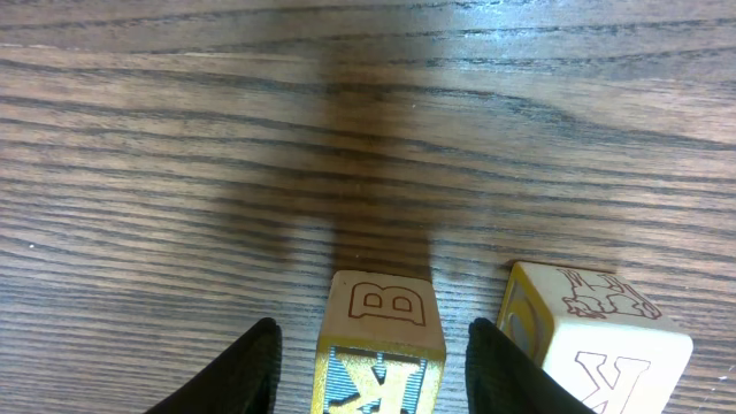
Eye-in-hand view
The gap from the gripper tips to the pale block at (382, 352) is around 1.1 cm.
